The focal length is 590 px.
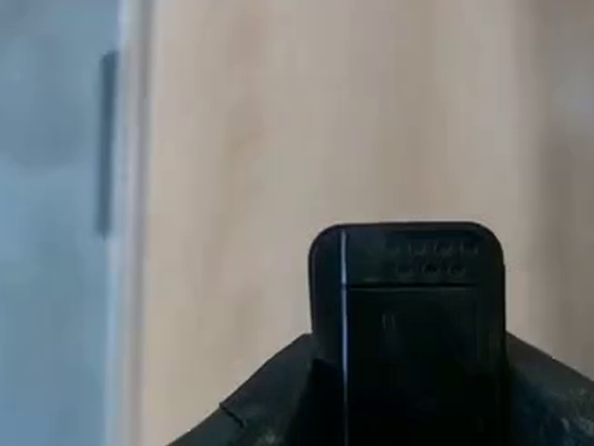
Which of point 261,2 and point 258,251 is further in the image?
point 261,2

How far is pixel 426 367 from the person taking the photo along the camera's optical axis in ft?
0.277

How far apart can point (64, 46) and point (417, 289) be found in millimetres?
1698

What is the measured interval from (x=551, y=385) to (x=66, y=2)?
1778mm

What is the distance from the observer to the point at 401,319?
0.086m

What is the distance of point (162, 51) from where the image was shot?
0.324 m

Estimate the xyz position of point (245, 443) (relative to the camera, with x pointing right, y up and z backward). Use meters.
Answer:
(-0.006, -0.024, -0.064)

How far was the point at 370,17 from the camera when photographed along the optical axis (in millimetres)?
281

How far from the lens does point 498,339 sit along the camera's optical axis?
0.273 feet

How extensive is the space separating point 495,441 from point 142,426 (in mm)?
242

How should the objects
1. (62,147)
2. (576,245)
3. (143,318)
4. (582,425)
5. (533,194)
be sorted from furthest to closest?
(62,147) > (143,318) > (576,245) > (533,194) > (582,425)

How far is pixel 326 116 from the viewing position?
281mm

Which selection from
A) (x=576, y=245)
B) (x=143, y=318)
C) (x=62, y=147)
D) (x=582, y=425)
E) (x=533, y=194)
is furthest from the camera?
(x=62, y=147)

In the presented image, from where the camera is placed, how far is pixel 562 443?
6.6 centimetres

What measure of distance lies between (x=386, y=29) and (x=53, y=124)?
1.457 m

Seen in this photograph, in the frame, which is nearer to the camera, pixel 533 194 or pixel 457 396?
pixel 457 396

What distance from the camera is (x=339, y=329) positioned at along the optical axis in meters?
0.088

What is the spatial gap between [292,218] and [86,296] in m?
1.276

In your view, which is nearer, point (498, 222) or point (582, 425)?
point (582, 425)

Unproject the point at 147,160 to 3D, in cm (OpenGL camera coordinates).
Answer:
(-7.7, 3.2, -31.6)

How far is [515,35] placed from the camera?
25.3 cm

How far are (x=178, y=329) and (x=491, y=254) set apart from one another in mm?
229

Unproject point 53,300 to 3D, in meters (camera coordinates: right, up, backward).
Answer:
(-0.586, -0.189, -1.475)
